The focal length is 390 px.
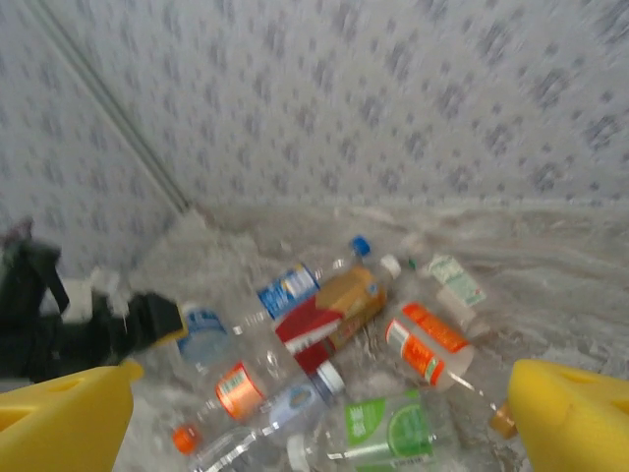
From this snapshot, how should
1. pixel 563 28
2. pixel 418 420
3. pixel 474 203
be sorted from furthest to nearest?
pixel 474 203 → pixel 563 28 → pixel 418 420

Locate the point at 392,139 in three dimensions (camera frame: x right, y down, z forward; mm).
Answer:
(119, -151, 594)

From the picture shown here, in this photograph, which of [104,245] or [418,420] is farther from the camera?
[104,245]

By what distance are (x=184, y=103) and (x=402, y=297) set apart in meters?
0.537

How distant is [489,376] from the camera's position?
40.1 cm

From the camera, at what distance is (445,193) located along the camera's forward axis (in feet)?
2.046

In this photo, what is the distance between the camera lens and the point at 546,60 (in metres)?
0.435

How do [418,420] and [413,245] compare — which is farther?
[413,245]

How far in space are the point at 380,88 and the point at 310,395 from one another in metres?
0.421

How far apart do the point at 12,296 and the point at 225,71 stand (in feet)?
1.520

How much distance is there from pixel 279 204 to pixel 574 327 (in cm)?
54.3

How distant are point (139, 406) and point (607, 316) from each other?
23.32 inches

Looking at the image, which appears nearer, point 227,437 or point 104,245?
point 227,437

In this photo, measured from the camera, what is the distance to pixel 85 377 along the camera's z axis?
8.3cm

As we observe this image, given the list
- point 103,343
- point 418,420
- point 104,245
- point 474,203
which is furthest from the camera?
point 104,245

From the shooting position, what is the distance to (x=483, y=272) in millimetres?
496

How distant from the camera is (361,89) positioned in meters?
0.557

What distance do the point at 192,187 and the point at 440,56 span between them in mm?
633

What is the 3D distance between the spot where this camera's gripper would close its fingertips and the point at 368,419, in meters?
0.299

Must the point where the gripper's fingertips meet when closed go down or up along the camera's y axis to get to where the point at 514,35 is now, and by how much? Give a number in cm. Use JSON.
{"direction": "up", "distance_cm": 26.3}

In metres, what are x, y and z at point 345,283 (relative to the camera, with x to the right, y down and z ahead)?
(0.037, 0.059, 0.478)

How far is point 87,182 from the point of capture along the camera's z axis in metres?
0.769

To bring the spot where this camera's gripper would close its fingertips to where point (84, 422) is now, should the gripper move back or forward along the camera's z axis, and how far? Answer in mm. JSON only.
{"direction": "back", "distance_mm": 17}

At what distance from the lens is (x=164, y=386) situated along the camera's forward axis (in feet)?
1.775

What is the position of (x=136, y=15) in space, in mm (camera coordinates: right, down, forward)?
(-295, -363, 623)

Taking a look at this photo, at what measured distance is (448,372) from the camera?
0.369m

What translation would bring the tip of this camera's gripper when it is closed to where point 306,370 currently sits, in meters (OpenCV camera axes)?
(-0.013, 0.124, 0.364)
